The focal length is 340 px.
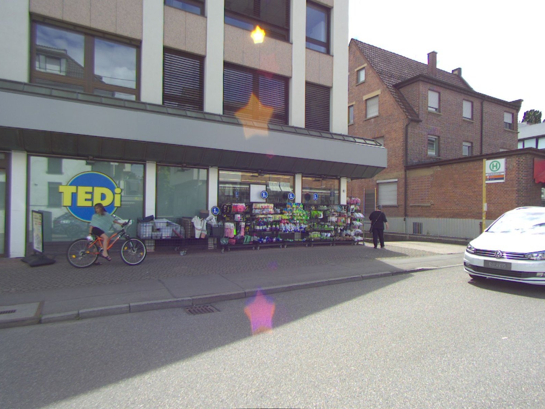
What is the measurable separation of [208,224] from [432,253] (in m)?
7.39

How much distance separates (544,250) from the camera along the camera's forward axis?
664 cm

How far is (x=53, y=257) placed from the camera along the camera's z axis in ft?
26.6

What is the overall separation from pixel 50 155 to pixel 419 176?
752 inches

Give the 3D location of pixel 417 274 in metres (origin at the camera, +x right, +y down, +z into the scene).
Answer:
(3.42, 1.60, 7.92)

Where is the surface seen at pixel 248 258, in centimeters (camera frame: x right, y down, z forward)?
(-67, 142, 916)

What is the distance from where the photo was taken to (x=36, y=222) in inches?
292

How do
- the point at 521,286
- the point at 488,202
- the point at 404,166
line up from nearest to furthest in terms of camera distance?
the point at 521,286, the point at 488,202, the point at 404,166

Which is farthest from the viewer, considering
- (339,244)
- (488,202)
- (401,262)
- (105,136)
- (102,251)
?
(488,202)

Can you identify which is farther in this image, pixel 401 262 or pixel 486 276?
pixel 401 262

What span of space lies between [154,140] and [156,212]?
2190mm

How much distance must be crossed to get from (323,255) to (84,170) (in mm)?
7020

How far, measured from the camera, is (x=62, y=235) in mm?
8750

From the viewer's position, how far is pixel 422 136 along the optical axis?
22438mm

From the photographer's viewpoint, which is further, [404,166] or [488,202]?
[404,166]

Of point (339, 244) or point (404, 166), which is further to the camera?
point (404, 166)

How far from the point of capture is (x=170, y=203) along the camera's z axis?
10.1 metres

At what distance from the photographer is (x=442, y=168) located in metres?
19.4

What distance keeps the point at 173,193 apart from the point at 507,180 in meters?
15.8

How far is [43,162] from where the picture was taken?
854cm

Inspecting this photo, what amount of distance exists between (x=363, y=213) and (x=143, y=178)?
9566 millimetres

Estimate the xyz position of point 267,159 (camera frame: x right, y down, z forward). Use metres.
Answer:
(-0.17, -1.40, 10.81)

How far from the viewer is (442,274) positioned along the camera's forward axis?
26.3ft
